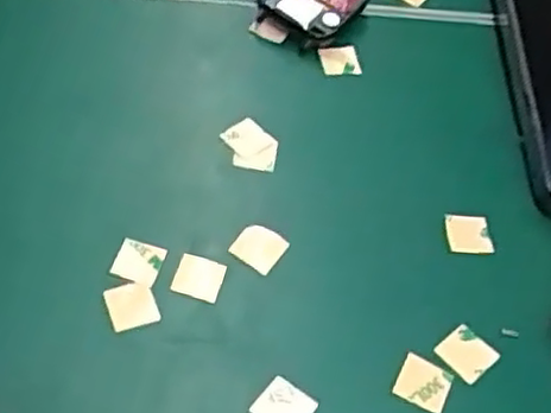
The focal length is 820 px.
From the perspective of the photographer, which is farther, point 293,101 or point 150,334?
point 293,101

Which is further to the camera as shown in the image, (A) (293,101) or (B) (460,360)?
(A) (293,101)

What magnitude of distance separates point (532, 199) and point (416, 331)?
74 millimetres

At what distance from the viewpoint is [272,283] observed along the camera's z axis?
0.276 metres

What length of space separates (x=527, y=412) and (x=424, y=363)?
0.033 meters

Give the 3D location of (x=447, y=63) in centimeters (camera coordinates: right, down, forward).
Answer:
(6.9, -5.9, 34.6)

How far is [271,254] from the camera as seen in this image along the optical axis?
0.278 m

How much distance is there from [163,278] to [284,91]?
9.6 cm

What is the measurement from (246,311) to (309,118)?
3.45 inches

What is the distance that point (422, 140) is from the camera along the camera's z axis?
1.038 feet

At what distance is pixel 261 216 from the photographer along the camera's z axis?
0.287 meters

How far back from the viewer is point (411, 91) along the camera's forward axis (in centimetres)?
33.6

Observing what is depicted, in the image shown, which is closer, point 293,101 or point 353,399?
point 353,399

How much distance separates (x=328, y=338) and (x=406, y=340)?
0.082ft

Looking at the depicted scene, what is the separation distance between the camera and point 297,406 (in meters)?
0.248

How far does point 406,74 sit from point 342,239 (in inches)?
3.55

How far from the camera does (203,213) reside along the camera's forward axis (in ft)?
0.929

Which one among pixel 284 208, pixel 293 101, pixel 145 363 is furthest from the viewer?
pixel 293 101

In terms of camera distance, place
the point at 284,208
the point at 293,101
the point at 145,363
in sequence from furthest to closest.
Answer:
the point at 293,101
the point at 284,208
the point at 145,363

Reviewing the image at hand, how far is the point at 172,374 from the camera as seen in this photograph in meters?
0.252

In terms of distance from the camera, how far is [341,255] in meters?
0.283

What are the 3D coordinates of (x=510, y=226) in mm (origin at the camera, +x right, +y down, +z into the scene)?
(82, 7, 301)

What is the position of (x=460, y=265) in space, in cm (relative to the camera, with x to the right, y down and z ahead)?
(6.3, 2.0, 29.0)
